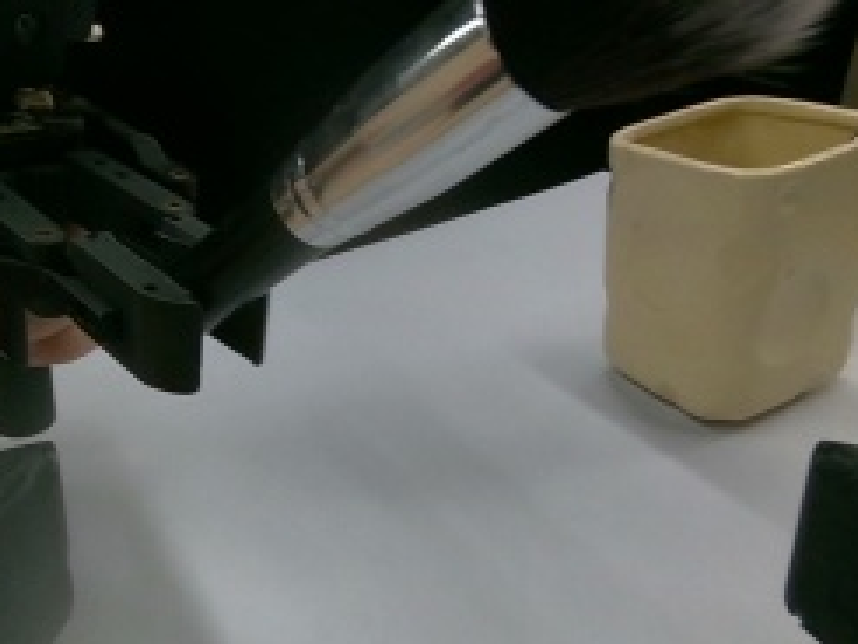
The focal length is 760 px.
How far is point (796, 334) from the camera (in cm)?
29.1
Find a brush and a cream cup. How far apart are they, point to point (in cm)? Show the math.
Brush: pixel (443, 106), depth: about 10.2 cm
Cream cup: pixel (744, 257), depth: about 26.7 cm
Difference in the image plane: about 12.5 cm
Depth difference = 26.7 - 10.2 = 16.5 cm
Distance = sqrt(difference in the image plane^2 + depth difference^2) = sqrt(12.5^2 + 16.5^2) = 20.7 cm
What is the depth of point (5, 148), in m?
0.20
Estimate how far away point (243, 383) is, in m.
0.41
